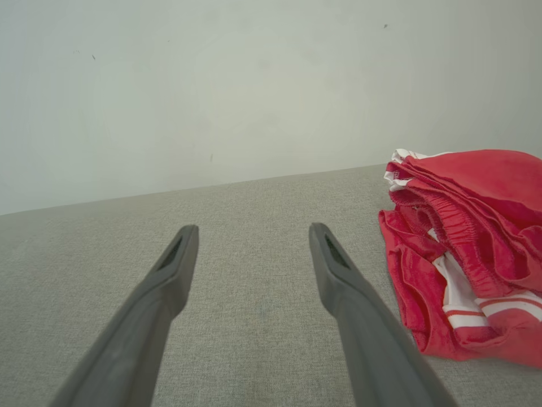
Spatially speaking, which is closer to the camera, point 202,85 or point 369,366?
point 369,366

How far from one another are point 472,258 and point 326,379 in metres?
0.125

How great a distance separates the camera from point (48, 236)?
38.2 centimetres

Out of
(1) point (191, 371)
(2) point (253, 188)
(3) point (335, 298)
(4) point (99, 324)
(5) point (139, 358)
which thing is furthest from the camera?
(2) point (253, 188)

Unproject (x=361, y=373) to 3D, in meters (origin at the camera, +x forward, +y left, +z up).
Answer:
(0.065, -0.021, -0.039)

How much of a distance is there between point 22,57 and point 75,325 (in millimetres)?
610

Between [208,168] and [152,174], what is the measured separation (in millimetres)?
137

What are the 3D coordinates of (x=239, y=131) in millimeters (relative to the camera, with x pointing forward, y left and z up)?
(601, 70, 156)

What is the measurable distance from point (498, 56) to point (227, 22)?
0.517 m

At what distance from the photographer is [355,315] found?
2.82 inches

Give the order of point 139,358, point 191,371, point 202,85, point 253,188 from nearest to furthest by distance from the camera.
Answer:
1. point 139,358
2. point 191,371
3. point 253,188
4. point 202,85

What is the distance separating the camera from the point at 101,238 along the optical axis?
1.155 feet

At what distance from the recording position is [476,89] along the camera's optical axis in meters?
0.551

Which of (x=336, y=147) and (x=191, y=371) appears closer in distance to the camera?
(x=191, y=371)

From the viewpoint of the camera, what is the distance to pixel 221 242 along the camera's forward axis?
0.309 metres

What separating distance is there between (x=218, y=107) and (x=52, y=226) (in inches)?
14.46

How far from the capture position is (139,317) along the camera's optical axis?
0.067 metres

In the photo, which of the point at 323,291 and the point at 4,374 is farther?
the point at 4,374

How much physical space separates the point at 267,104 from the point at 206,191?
245mm

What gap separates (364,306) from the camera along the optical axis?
7.2cm

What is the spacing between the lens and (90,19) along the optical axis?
1.648 feet

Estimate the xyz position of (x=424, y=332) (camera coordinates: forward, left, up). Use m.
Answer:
(0.189, -0.104, -0.087)

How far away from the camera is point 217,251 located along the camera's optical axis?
0.970 feet
